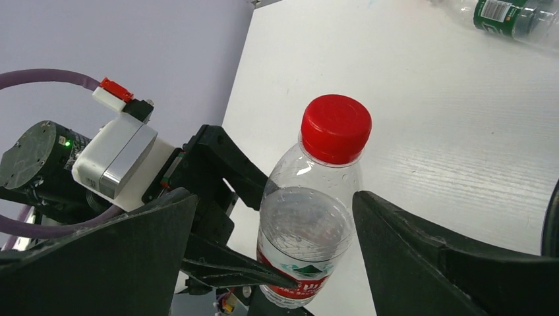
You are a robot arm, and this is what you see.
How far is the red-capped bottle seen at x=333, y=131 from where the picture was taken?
12.2 cm.
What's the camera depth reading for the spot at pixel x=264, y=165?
71.6 cm.
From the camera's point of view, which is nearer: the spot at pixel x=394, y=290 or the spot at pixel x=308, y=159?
The spot at pixel x=394, y=290.
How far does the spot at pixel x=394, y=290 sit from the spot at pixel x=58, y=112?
82.0 cm.
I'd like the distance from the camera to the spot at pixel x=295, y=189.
15.8 cm.
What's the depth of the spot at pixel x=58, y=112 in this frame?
67.2 cm.
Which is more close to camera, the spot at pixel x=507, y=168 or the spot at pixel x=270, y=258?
The spot at pixel x=270, y=258.
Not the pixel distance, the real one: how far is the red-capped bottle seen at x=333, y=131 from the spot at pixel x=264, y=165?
59.8 cm.
